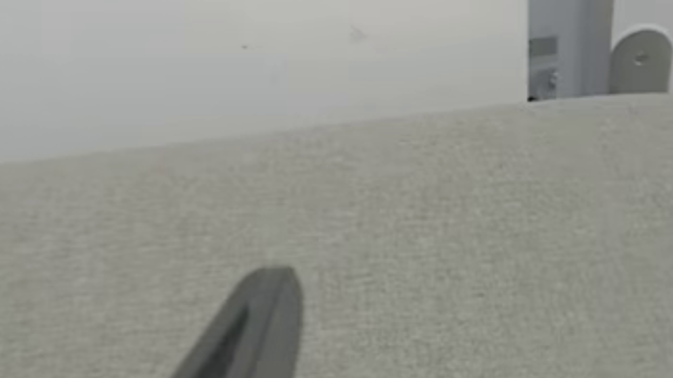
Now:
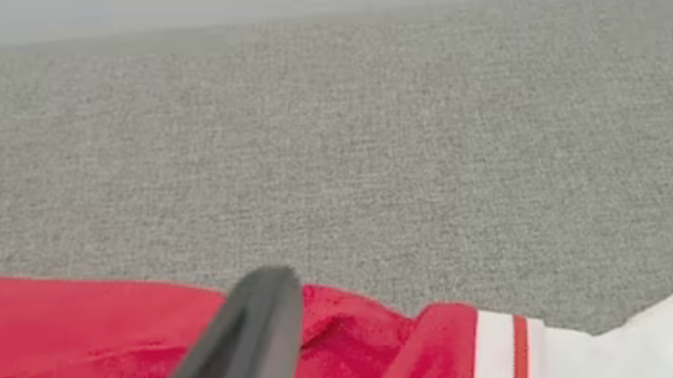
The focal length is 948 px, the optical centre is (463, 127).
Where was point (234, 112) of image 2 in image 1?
[231, 243]
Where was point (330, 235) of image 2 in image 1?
out of view
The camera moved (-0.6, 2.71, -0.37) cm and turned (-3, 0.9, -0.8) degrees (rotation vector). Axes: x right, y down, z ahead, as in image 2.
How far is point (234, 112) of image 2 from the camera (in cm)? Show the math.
Same point in image 1: (231, 243)
Lens distortion: small
With the camera's turn undone = (231, 243) rotated by (3, -0.9, 0.8) degrees = (215, 190)
Disparity in y = 190 - 112 = 78 px
Pixels from centre = 190 - 127 = 63 px
Depth = (focal length × move down - pixels from centre × move ahead) / disparity = (948 × 2.71 - 63 × (-0.37)) / 78 = (2569.08 - (-23.31)) / 78 = 2592.39 / 78 = 33.2 cm
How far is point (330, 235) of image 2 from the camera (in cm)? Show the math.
Same point in image 1: out of view, so can't triangulate
Depth ≈ 29.0 cm
